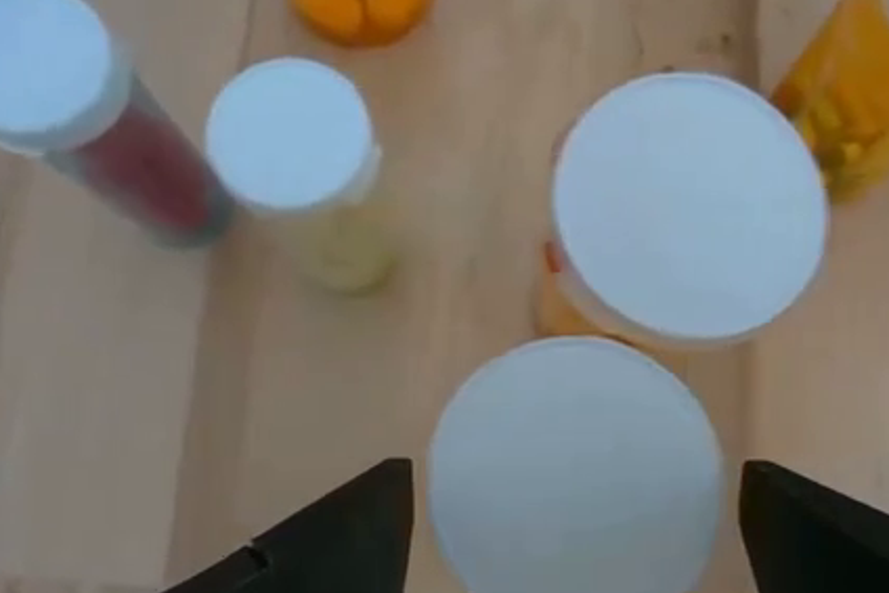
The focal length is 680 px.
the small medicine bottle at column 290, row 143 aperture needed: 0.024 m.
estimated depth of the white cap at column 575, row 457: 0.101 m.
